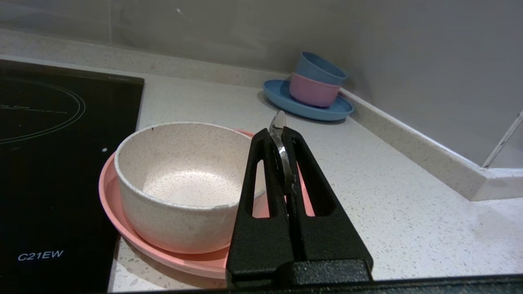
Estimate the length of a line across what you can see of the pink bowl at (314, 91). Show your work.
True size ≈ 10.9 cm
Endpoints: (290, 85), (336, 98)
Apparent size = √((336 − 290)² + (98 − 85)²) = 48 px
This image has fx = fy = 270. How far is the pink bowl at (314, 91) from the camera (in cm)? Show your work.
Depth = focal length × true size ÷ apparent size = 270 × 10.9 ÷ 48 = 61.3 cm
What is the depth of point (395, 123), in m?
0.511
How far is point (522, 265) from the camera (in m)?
0.271
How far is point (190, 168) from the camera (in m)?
0.264
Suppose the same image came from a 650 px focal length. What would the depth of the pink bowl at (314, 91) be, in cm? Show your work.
Depth = focal length × true size ÷ apparent size = 650 × 10.9 ÷ 48 = 147.6 cm
